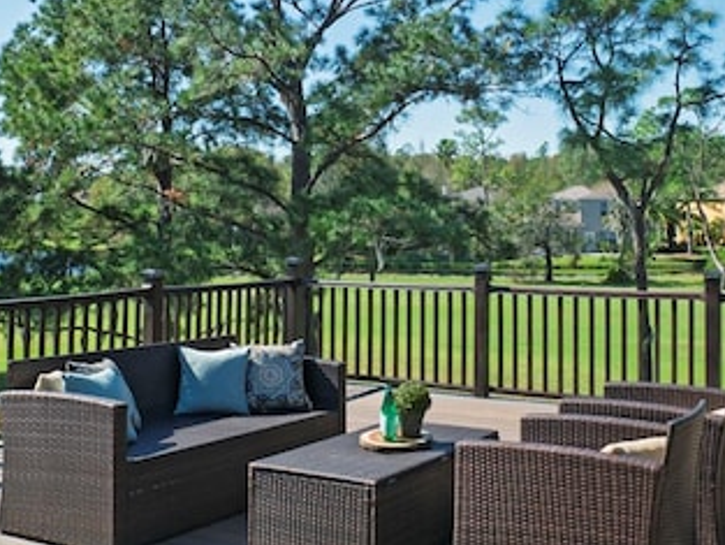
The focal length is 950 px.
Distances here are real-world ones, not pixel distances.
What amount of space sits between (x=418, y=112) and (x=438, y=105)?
0.35m

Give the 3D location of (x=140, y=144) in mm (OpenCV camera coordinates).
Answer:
(-3307, -1910, 14138)

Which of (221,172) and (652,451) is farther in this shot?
(221,172)

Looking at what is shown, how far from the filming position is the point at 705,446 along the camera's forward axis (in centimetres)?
365

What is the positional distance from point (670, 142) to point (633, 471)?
17.6m

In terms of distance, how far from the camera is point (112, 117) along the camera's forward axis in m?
14.0

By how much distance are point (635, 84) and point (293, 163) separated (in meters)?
7.25

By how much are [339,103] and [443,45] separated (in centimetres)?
185

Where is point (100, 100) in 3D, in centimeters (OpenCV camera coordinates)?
(-392, -258, 1419)

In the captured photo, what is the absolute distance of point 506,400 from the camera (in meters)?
7.03

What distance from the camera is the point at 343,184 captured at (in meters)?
14.8

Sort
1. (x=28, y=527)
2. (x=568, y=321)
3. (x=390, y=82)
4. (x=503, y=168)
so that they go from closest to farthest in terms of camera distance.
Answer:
(x=28, y=527), (x=390, y=82), (x=568, y=321), (x=503, y=168)

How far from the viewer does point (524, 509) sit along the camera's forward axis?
10.0ft

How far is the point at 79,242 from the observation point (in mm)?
15227

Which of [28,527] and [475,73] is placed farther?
[475,73]

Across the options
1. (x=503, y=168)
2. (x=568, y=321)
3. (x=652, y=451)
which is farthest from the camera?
(x=503, y=168)

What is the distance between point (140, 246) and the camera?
14206mm

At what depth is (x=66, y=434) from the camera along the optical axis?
3.99 m

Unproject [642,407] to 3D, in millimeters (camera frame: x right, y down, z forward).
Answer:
(1132, 537, 3869)

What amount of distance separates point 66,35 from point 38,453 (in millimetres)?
13480

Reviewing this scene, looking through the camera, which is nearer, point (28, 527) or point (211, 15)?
point (28, 527)

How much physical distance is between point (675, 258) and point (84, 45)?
97.5ft

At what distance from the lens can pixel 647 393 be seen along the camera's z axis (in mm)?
4162
